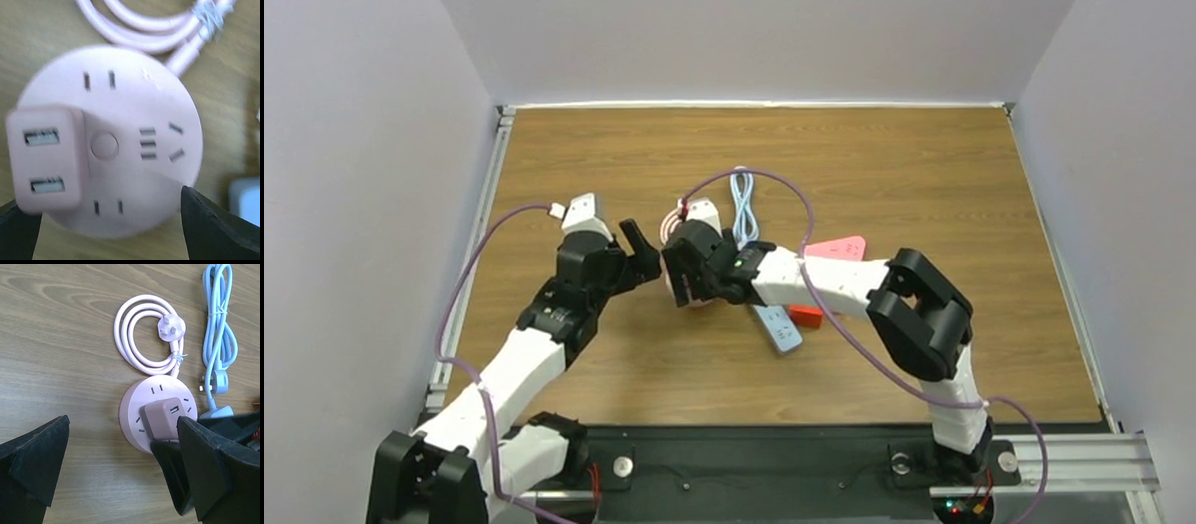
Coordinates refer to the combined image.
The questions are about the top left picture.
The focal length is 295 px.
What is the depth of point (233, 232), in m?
0.088
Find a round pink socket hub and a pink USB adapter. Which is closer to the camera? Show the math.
Round pink socket hub: at (111, 142), depth ≈ 14.9 cm
Pink USB adapter: at (44, 160), depth ≈ 10.6 cm
Depths: 10.6 < 14.9
Answer: pink USB adapter
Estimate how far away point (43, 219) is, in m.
0.189
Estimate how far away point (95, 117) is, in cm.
14.8
